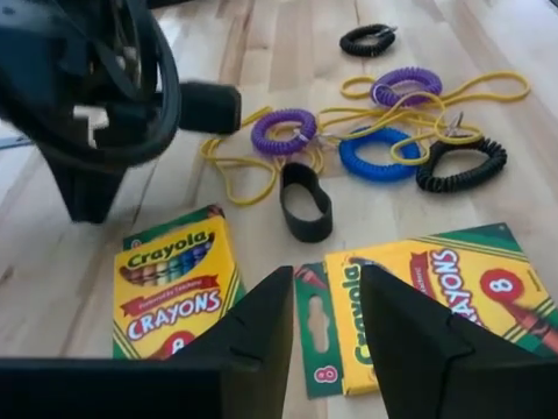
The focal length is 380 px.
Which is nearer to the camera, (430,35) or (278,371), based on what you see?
(278,371)

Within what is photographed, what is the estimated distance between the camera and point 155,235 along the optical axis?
0.250 metres

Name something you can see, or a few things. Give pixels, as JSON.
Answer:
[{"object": "black band", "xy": [306, 200]}]

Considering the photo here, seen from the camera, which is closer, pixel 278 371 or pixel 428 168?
pixel 278 371

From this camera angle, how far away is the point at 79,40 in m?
0.171

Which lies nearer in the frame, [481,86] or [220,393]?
[220,393]

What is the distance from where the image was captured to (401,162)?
0.235 m

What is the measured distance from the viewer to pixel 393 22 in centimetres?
39.7

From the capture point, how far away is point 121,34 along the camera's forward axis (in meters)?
0.209

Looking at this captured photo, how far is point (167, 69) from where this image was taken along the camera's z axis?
221 mm

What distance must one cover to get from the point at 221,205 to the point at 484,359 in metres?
0.220

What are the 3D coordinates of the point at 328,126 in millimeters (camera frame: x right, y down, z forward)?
(39, -65, 294)

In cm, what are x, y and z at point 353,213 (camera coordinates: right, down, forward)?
(4.7, 0.3, 23.2)

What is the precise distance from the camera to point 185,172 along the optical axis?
0.974 ft

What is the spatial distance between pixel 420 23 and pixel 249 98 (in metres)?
0.197

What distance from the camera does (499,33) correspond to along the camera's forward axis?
341 mm

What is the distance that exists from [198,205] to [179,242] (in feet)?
0.138

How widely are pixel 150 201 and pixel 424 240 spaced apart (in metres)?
0.194
